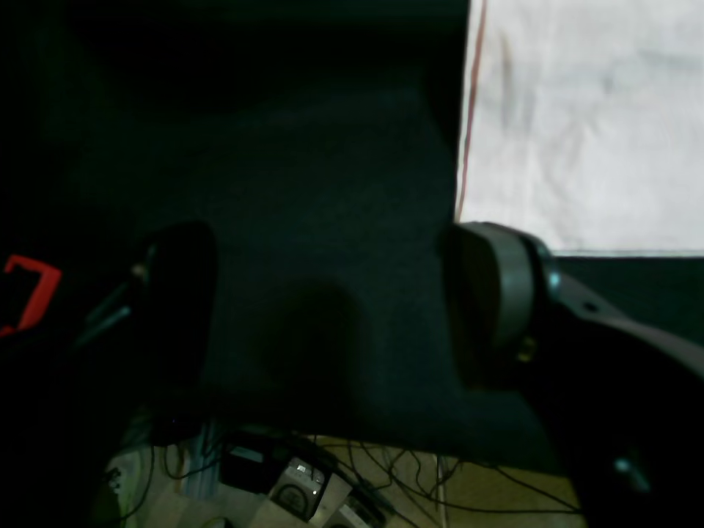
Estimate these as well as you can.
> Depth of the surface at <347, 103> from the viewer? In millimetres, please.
~185 millimetres
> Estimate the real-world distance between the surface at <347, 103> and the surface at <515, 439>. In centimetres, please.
~15.6 centimetres
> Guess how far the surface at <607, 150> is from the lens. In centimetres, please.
~15.0 centimetres
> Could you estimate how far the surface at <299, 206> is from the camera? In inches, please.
~7.1 inches
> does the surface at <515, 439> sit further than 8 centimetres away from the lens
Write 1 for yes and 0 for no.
1
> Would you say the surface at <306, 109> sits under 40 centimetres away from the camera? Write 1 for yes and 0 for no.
1
